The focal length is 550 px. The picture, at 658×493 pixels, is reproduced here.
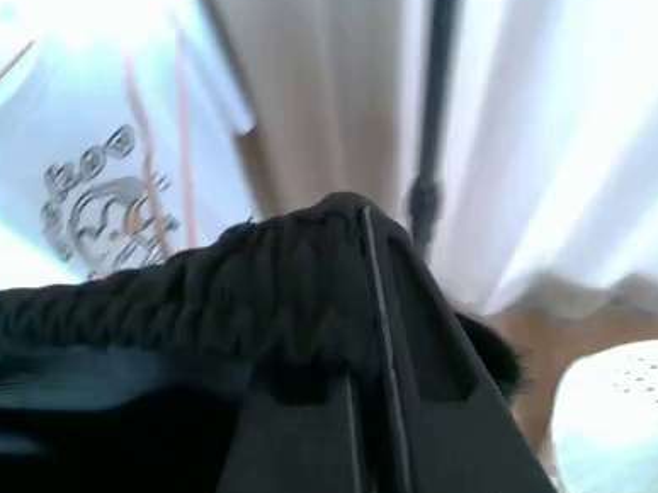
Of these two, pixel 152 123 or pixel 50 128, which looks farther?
pixel 152 123

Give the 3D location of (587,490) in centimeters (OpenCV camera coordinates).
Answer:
(51.5, 48.6, 110.9)

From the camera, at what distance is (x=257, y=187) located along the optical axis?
887 millimetres

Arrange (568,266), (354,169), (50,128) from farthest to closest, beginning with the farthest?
(568,266)
(354,169)
(50,128)

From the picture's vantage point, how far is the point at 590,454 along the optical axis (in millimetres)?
1150

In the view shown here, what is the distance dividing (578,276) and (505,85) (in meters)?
0.534

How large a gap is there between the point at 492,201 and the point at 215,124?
0.477 meters

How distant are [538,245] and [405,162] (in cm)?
34.7

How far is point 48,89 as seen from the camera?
19.02 inches

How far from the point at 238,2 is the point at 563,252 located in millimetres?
777

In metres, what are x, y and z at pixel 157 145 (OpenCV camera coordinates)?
(-0.197, -0.116, 0.637)

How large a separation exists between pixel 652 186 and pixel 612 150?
0.083 meters

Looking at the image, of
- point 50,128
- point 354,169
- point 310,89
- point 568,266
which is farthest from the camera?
point 568,266

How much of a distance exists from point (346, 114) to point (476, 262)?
18.52 inches

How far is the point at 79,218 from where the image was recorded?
1.944 ft

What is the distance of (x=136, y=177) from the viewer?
63.4 cm

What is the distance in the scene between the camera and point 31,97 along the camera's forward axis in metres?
0.472

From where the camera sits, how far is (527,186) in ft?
2.755

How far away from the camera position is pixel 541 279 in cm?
118.5

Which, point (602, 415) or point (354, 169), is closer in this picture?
point (354, 169)

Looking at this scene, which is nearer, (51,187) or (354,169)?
(51,187)

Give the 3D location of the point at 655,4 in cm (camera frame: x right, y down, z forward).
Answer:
(31.5, -23.4, 54.5)

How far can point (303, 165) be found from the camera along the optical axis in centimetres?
84.2
